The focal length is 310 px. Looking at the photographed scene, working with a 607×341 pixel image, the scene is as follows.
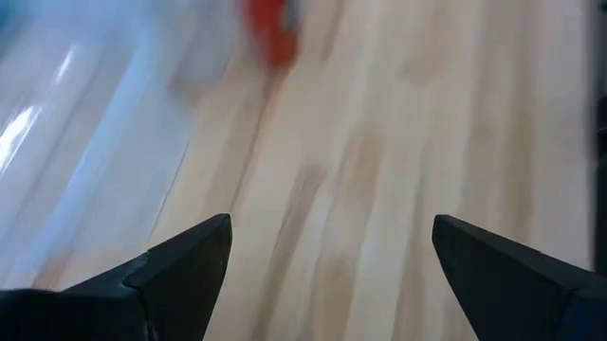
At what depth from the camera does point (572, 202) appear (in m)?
0.33

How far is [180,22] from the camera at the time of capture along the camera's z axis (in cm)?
39.2

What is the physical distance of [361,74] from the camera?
376mm

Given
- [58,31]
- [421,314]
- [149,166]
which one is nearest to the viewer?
[421,314]

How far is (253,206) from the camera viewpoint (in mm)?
326

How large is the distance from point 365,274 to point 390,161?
0.12 m

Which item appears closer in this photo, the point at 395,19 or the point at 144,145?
the point at 144,145

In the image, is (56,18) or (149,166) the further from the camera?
(56,18)

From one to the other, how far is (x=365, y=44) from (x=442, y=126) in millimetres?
140

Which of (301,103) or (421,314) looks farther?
(301,103)

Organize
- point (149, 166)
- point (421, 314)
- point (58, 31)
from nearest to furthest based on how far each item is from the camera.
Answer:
1. point (421, 314)
2. point (149, 166)
3. point (58, 31)

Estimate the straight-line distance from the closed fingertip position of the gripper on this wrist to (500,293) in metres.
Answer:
0.05

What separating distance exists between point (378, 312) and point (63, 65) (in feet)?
1.51

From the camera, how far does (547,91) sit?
1.226 ft

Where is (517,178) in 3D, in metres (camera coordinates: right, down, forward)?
(0.236, 0.005, 0.340)

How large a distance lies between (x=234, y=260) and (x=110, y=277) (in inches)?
10.09

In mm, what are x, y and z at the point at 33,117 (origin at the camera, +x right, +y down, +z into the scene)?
(-313, -64, 349)

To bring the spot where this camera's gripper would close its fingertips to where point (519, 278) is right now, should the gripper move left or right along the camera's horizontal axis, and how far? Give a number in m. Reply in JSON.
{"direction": "right", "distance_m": 0.039}

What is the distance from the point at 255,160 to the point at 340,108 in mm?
116

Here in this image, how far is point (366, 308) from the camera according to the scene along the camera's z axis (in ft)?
0.98

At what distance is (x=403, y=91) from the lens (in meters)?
0.37

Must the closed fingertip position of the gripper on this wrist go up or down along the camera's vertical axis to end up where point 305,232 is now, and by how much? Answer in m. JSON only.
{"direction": "down", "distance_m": 0.042}

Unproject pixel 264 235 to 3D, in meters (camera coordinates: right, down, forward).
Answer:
(-0.043, 0.064, 0.318)

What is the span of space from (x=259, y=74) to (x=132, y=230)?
0.23 m

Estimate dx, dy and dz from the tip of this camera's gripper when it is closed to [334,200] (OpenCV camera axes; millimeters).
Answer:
(20, 9, 220)

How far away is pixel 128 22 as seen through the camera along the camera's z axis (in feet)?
1.28

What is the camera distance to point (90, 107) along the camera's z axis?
1.163 feet
